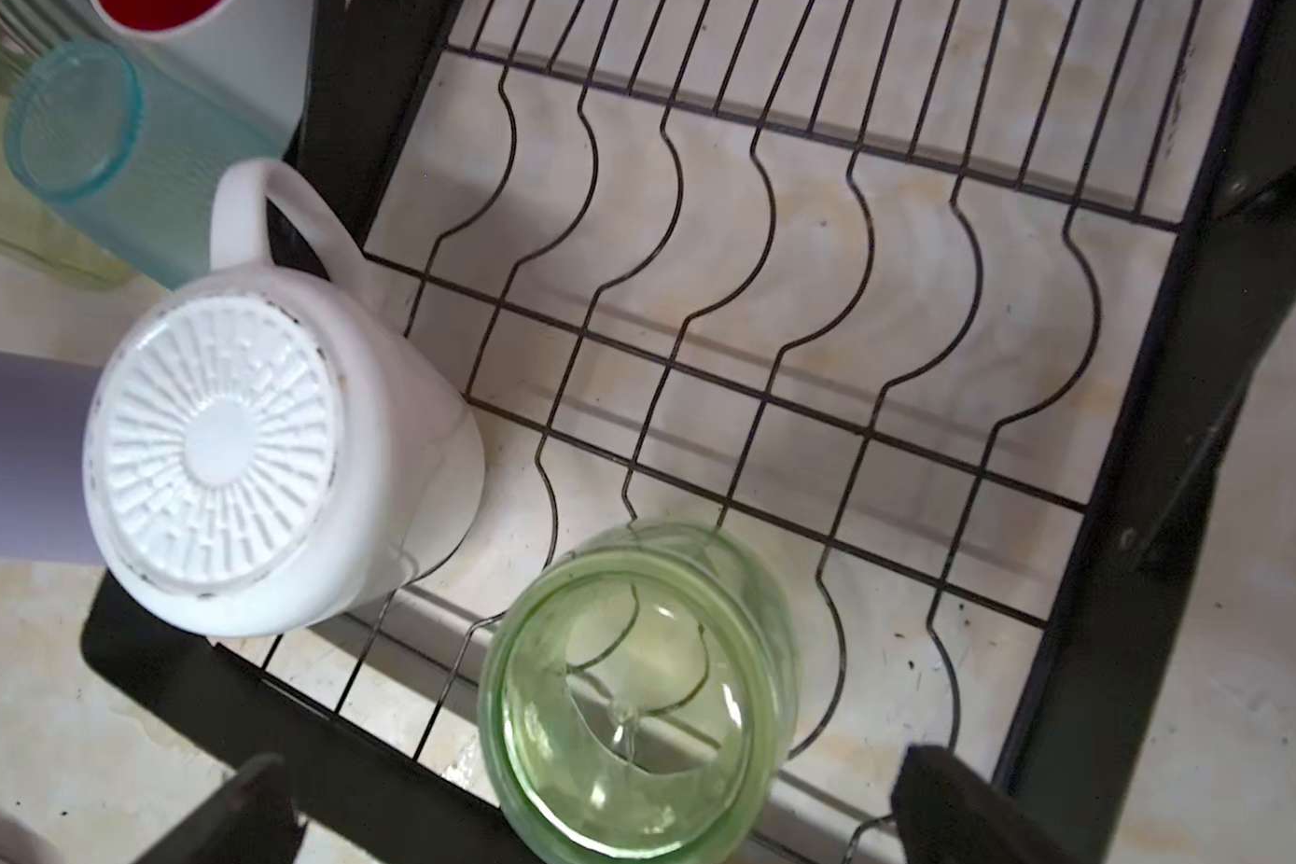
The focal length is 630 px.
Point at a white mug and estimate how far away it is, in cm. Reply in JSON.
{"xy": [282, 457], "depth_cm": 15.7}
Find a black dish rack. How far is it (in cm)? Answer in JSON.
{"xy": [1265, 193], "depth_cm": 16.2}
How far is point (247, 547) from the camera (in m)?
0.16
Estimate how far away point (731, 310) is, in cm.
22.3
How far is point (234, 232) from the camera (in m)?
0.18
